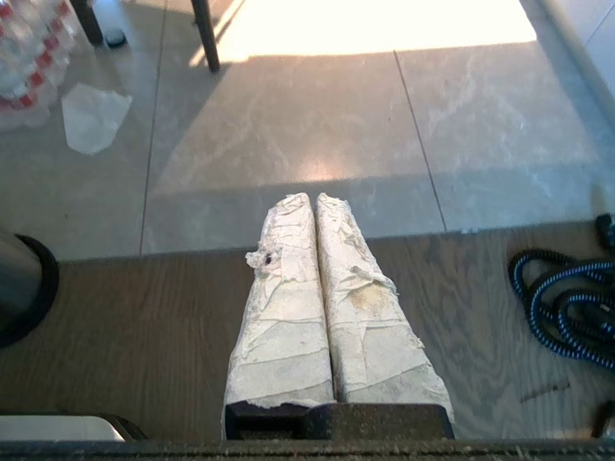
### In this picture, how far from the camera is the surface at (427, 221)? Use millimeters. Digits only.
853

### What distance is the surface at (268, 63) from the camera at? Use millimeters. Digits only.
1061

### How far away does the surface at (470, 203) sit from the point where this was shot? Use millimeters. Digits only.
875

### Distance from the surface at (470, 203) to the surface at (213, 385)? Use millimeters. Digits only.
617

